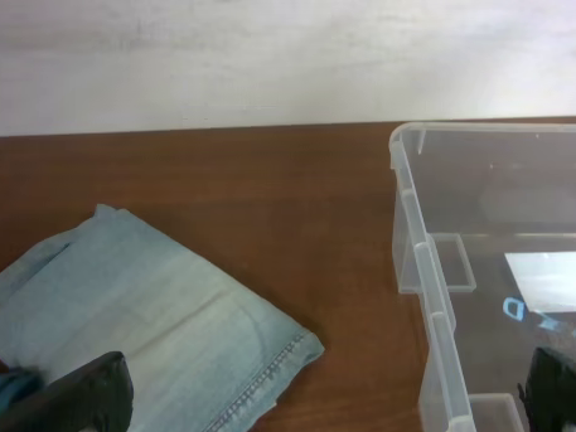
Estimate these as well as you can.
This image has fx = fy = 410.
Q1. How far apart are the fingertips and the light denim garment at (109, 290)?
A1. 0.312 m

